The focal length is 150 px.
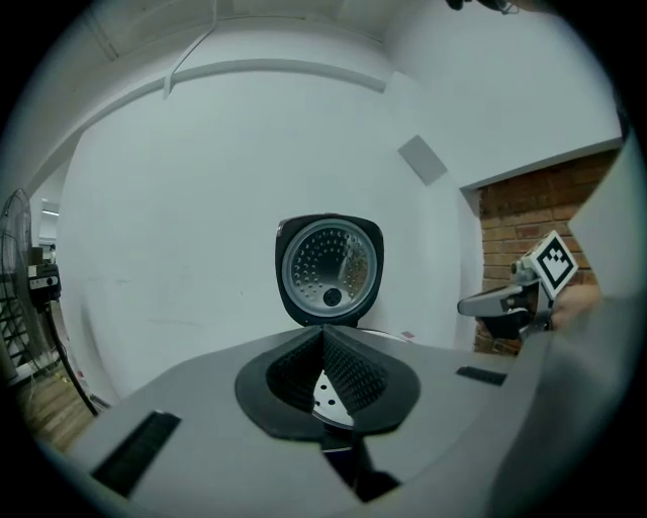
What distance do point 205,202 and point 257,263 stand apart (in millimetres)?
280

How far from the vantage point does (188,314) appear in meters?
0.413

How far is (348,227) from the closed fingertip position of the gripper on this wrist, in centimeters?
26.7

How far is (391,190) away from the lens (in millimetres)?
606

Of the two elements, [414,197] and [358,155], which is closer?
[358,155]

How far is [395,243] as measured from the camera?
1.987 feet

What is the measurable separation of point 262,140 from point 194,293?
607mm

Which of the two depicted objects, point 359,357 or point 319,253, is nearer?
point 359,357

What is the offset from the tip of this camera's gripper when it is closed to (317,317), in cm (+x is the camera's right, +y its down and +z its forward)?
(-1.7, 9.2, 23.2)

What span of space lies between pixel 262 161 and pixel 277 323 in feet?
1.885

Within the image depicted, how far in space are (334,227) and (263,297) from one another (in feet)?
1.095

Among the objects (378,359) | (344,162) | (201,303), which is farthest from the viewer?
(344,162)

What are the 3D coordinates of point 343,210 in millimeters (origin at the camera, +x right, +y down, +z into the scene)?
(80, -164, 550)

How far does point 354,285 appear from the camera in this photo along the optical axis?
1.219 feet

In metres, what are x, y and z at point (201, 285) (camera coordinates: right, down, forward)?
(-0.402, 0.104, 0.429)

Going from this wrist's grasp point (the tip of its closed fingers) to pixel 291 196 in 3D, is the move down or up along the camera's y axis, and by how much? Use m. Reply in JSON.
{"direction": "up", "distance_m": 0.256}

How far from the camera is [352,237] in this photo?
0.353 metres

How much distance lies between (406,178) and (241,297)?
0.861 meters

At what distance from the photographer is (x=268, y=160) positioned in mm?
483

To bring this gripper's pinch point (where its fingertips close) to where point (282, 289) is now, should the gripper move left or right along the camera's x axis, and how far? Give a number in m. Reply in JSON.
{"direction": "left", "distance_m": 0.091}

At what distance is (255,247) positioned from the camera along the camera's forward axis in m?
0.476

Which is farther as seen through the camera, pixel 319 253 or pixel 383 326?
pixel 383 326

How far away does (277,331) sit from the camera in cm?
48.3

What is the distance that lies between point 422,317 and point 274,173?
2.966 feet

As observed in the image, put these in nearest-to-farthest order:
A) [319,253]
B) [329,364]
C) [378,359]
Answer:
[378,359], [329,364], [319,253]

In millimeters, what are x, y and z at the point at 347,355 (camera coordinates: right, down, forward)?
(15, 58, 78)

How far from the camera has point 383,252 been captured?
1.197 feet
